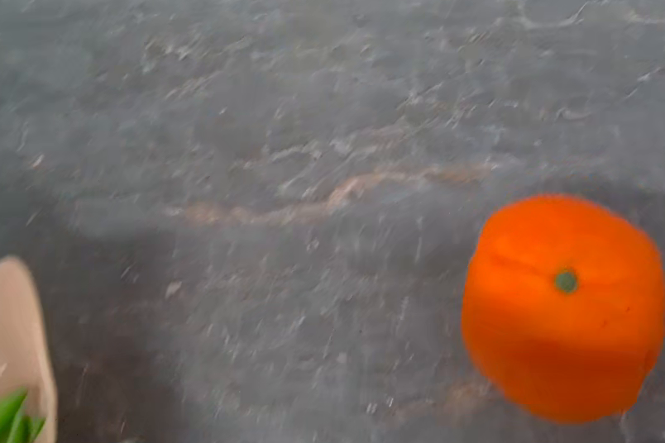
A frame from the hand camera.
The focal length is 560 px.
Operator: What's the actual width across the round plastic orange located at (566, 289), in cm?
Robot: around 6.3 cm
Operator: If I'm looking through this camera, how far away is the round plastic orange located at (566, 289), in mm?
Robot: around 176 mm
